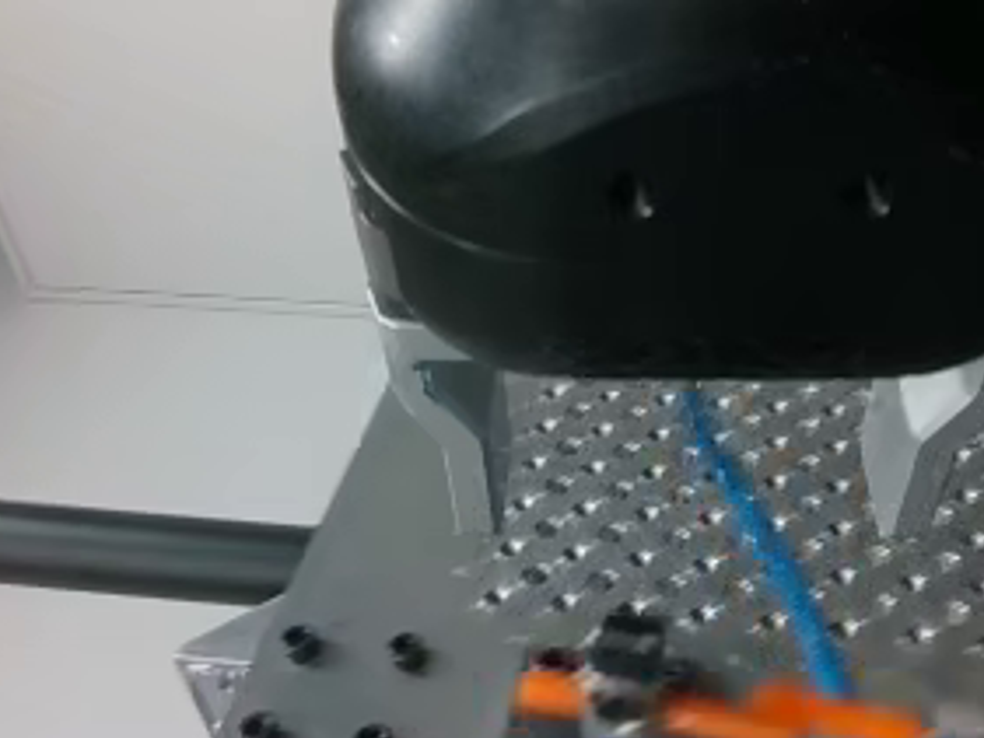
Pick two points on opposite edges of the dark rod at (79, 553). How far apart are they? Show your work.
Actual span ≈ 2.7 cm
Opposite edges: (77, 590), (83, 513)
Span in the image = √((83 − 77)² + (590 − 513)²) = 77 px
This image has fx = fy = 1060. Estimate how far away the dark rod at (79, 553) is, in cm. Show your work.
Depth = focal length × actual span ÷ span in the image = 1060 × 2.7 ÷ 77 = 37.2 cm
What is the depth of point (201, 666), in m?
0.319
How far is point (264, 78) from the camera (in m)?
1.426
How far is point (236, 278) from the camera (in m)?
1.647
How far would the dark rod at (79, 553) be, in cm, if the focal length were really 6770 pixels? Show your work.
Depth = focal length × actual span ÷ span in the image = 6770 × 2.7 ÷ 77 = 237.4 cm
